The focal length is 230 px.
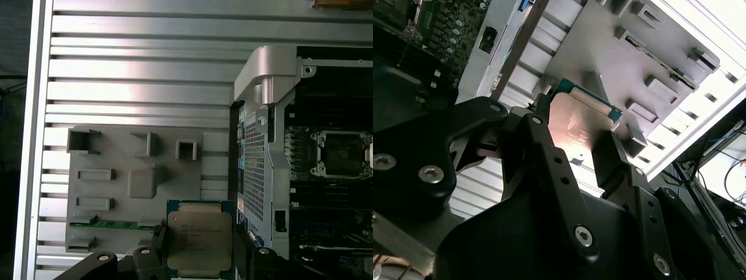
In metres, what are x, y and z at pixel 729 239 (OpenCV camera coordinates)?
(0.787, 0.464, 1.049)

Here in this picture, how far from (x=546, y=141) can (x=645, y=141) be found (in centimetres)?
33.7

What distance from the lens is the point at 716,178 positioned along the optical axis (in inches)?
56.25

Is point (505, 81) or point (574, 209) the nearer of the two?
point (574, 209)

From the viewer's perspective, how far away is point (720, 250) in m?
0.086

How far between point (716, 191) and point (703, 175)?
0.594ft

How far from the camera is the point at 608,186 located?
0.127 m

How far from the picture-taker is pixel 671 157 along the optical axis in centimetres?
45.7

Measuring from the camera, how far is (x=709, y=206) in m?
1.204

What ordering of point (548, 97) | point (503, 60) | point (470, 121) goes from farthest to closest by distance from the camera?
point (503, 60) > point (548, 97) > point (470, 121)

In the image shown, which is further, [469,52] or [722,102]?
[722,102]

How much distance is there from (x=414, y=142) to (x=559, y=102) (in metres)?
0.087

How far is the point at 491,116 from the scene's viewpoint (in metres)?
0.099

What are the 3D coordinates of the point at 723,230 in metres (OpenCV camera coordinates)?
(0.790, 0.440, 1.094)

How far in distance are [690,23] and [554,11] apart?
0.191 m

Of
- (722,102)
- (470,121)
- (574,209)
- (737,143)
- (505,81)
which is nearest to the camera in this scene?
(574,209)

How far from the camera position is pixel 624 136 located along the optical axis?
423 millimetres

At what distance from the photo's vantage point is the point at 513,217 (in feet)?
0.217

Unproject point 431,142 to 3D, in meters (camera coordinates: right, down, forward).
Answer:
(-0.040, 0.001, 0.073)

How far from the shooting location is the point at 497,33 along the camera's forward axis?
17.7 cm

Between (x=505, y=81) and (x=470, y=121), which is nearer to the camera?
(x=470, y=121)

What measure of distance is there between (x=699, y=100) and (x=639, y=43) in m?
0.163

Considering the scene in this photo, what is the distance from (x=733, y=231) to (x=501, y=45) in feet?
4.460
